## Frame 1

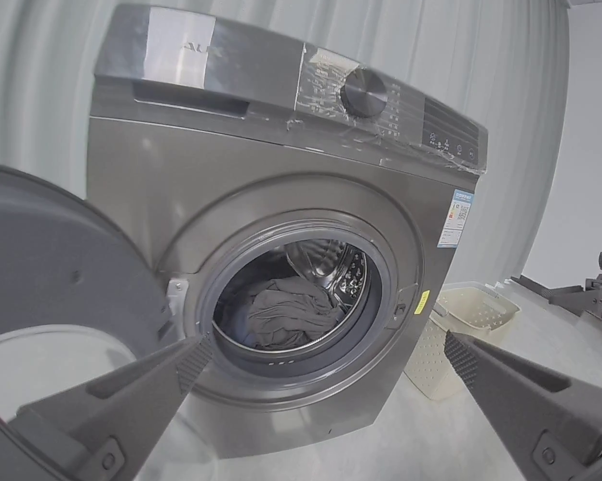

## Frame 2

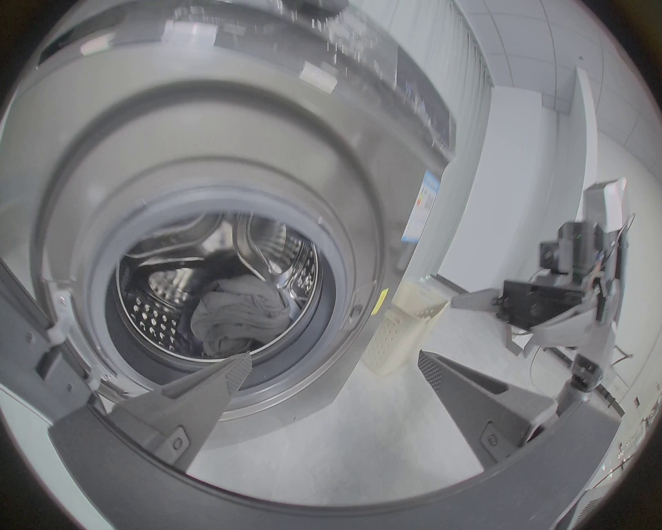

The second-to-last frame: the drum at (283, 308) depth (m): 0.511
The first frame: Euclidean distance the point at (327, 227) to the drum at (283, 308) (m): 0.251
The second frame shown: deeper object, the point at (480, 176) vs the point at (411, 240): point at (480, 176)
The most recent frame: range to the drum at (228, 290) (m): 0.322
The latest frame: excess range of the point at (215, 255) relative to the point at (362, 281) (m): 0.117
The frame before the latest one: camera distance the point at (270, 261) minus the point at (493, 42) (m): -0.196
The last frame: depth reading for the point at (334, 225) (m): 0.192
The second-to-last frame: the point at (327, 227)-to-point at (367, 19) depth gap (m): 0.319
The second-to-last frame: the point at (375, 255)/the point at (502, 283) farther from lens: point at (502, 283)
